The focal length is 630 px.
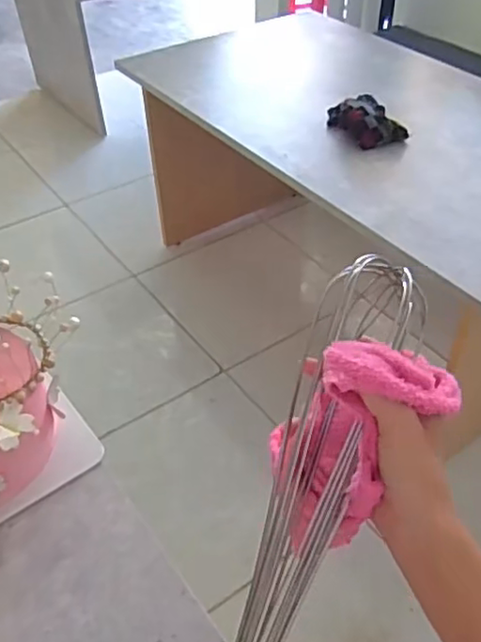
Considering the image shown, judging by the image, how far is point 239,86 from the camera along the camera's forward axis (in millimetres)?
1290

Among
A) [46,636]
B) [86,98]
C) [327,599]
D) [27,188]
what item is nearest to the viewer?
[46,636]

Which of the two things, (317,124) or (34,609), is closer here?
(34,609)

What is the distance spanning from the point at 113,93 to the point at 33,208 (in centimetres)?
47.9

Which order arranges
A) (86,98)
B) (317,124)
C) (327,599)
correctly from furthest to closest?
1. (86,98)
2. (317,124)
3. (327,599)

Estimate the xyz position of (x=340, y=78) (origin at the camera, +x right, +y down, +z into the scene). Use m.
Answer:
(0.217, -0.523, 1.350)

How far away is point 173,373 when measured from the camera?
1.35 meters

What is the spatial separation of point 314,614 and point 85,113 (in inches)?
67.46

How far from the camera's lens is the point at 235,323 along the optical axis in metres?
1.69

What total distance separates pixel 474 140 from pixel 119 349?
2.707ft

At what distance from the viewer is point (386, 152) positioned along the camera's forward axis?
1.05 meters

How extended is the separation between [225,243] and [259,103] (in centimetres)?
49.4

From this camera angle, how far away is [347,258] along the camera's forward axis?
1.58 metres

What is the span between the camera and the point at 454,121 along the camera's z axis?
113.2 centimetres

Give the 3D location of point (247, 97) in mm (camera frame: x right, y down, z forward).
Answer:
(15, -437, 1230)

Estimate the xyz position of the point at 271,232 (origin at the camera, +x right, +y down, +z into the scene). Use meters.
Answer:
(0.083, -0.228, 1.620)

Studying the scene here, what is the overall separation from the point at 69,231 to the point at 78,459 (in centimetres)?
123.7

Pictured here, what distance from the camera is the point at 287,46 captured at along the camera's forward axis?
4.938 ft

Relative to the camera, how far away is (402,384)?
33.5 centimetres

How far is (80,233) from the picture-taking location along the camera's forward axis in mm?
1727

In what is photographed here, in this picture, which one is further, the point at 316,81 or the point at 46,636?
the point at 316,81

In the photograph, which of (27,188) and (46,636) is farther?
(27,188)

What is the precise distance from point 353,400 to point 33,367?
33.6 centimetres
